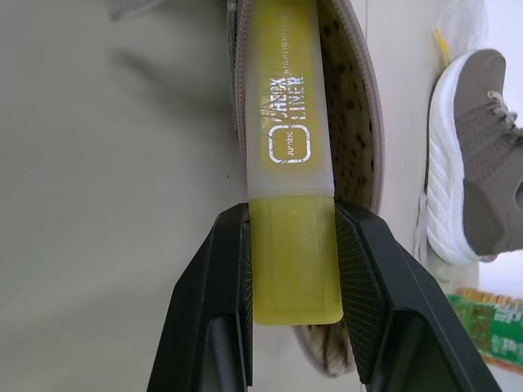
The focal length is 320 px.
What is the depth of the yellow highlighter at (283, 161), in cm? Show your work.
Physical size ≈ 2.4 cm
Opposite edges: (246, 163), (330, 160)
Size in pixels = √((330 - 246)² + (163 - 160)²) = 84 px
Depth = focal length · physical size / size in pixels = 320 · 2.4 / 84 = 9.1 cm
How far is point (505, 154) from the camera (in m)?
0.325
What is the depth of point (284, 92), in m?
0.097
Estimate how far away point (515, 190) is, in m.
0.317
